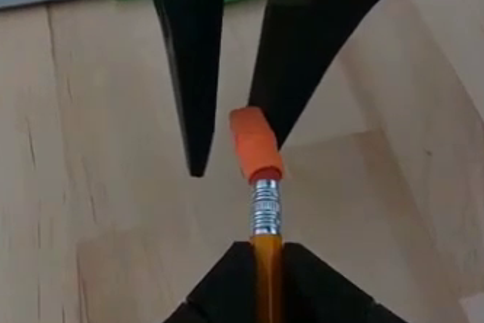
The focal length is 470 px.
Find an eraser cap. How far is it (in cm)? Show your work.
Pixel: (253, 146)
Endpoints: (234, 151), (274, 139)
Size in pixels = √((274 − 234)² + (151 − 139)²) = 42 px
Physical size ≈ 1.1 cm
Depth = focal length × physical size ÷ size in pixels = 470 × 1.1 ÷ 42 = 12.3 cm
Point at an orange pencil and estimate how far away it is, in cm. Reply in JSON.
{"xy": [263, 234], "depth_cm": 10.4}
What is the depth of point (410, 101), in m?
0.215
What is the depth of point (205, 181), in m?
0.200
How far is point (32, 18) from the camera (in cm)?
23.7
